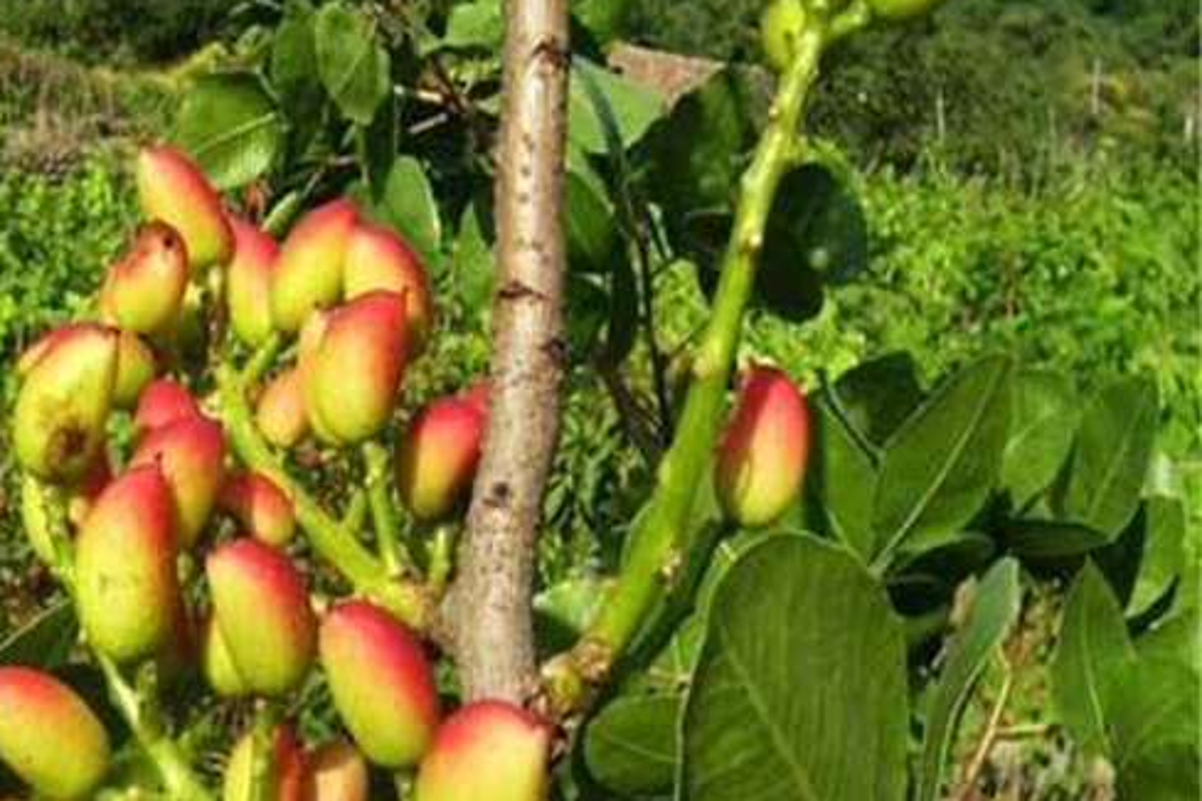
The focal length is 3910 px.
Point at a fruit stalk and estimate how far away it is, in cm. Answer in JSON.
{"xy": [703, 388], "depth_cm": 45.4}
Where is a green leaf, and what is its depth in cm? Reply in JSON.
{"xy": [951, 706], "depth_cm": 44.6}
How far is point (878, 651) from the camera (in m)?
0.427
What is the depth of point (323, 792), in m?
0.453
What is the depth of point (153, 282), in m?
0.493
